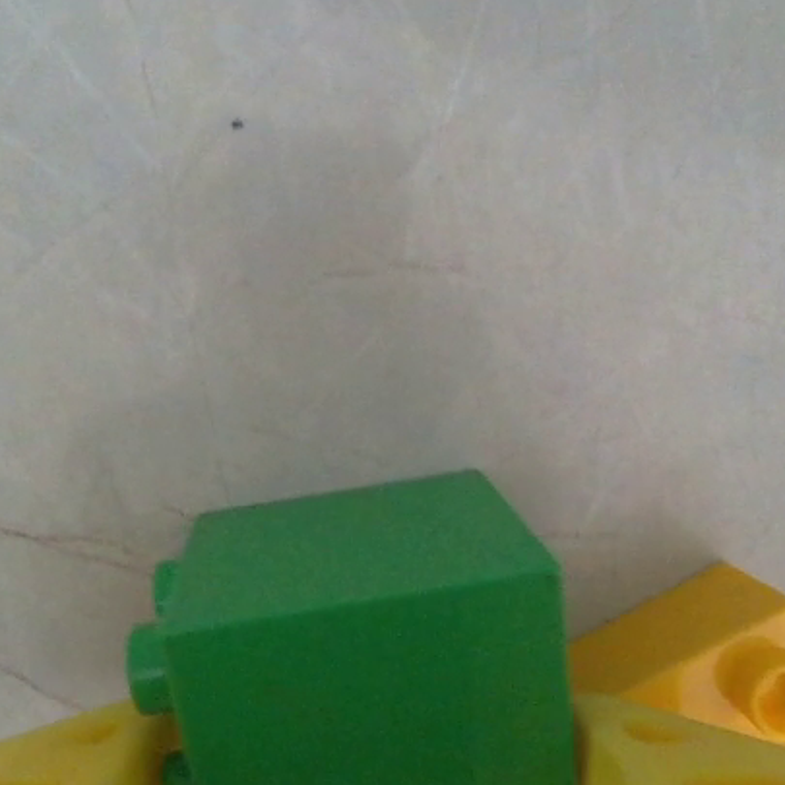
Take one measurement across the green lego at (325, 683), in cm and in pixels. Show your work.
Real span ~ 3.8 cm
Opposite edges: (175, 713), (563, 638)
Span in pixels = sqrt((563 - 175)**2 + (713 - 638)**2) = 395 px
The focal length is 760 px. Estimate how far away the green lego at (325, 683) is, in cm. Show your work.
Depth = focal length * real span / span in pixels = 760 * 3.8 / 395 = 7.3 cm
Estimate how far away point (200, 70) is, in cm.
8.5
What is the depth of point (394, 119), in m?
0.089
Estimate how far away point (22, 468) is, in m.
0.095
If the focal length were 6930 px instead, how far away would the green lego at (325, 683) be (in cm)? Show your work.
Depth = focal length * real span / span in pixels = 6930 * 3.8 / 395 = 66.7 cm
